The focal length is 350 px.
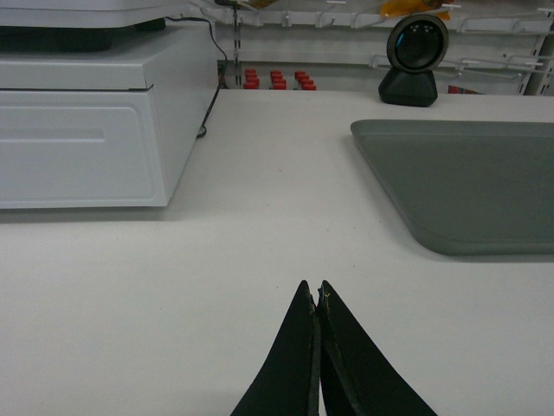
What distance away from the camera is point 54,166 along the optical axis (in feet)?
0.80

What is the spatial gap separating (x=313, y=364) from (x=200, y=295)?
14.9cm

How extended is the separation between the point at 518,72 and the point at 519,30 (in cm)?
13.0

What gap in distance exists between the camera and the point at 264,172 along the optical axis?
0.36m

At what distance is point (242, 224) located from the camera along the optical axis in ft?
0.90

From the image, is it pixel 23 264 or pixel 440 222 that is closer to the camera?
pixel 23 264

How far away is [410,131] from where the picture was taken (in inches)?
17.78

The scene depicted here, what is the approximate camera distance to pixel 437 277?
0.23 m

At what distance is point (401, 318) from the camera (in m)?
0.20

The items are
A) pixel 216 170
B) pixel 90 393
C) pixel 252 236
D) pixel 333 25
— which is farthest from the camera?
pixel 333 25

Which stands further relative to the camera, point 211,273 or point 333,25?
point 333,25

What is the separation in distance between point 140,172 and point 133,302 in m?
0.10

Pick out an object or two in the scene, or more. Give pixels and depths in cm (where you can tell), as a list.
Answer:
- silver tray [467,182]
- white box-shaped machine [87,130]: 23.1 cm

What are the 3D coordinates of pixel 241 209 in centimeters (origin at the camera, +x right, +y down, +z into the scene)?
(-3.6, -0.5, 29.6)

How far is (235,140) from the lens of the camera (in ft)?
1.43

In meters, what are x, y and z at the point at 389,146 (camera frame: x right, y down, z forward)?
(0.127, -0.082, 0.416)

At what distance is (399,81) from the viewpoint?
1.950ft

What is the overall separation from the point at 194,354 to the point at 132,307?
52 mm
